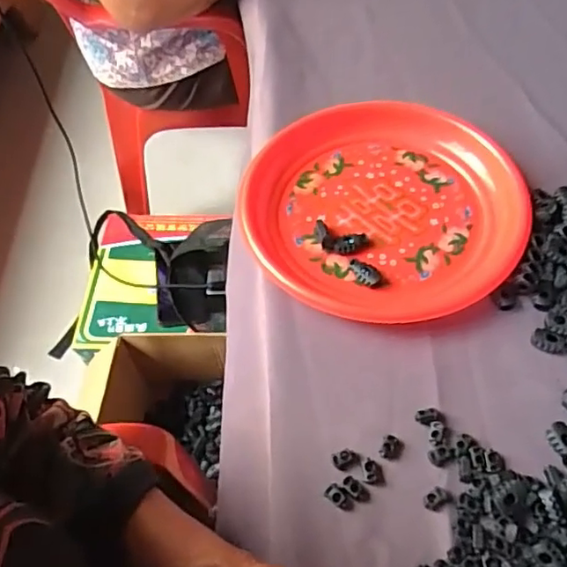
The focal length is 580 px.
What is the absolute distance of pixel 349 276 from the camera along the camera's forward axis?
457 millimetres

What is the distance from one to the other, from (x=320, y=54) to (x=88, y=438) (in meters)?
0.487

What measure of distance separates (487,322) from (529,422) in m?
0.079

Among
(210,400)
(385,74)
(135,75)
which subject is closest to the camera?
(385,74)

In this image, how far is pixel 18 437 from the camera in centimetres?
32.9

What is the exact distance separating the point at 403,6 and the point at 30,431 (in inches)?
24.45

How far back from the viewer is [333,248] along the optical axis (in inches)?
18.40

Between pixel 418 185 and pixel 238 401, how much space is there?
9.47 inches

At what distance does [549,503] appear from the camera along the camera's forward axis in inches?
13.58

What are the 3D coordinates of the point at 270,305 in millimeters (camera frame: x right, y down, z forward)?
(-10, 17, 442)

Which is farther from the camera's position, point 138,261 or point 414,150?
point 138,261

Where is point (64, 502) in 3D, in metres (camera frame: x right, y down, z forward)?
(-0.119, 0.119, 0.316)

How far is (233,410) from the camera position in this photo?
434 mm

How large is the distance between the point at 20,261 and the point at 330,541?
3.216 ft

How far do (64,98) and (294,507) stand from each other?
1.526m

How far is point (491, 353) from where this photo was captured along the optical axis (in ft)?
1.365

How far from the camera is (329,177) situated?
0.521 meters

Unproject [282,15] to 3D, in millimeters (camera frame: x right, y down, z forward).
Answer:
(-2, -308, 668)

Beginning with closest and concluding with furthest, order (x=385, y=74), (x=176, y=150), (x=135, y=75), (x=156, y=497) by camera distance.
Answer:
(x=156, y=497), (x=385, y=74), (x=135, y=75), (x=176, y=150)

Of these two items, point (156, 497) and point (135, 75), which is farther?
point (135, 75)

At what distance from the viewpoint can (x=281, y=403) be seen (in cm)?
41.3

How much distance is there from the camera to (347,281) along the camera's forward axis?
1.494 ft

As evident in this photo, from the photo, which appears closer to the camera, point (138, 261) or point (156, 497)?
point (156, 497)
